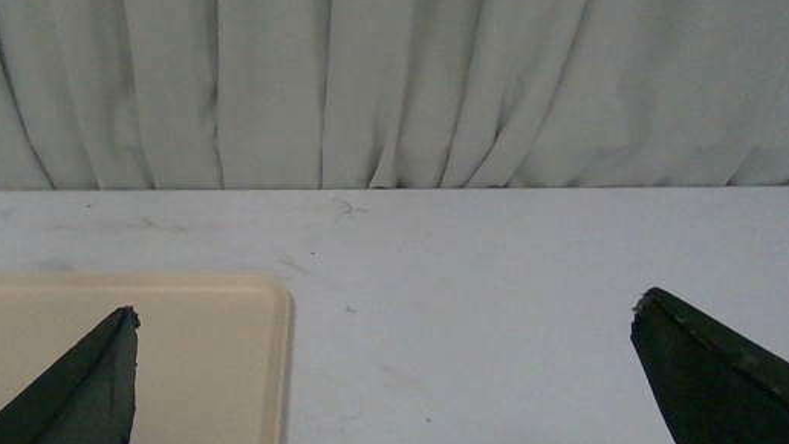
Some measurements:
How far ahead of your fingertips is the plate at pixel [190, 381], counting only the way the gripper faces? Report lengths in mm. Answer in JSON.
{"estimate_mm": 210}

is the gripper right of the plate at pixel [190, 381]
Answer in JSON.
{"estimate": true}

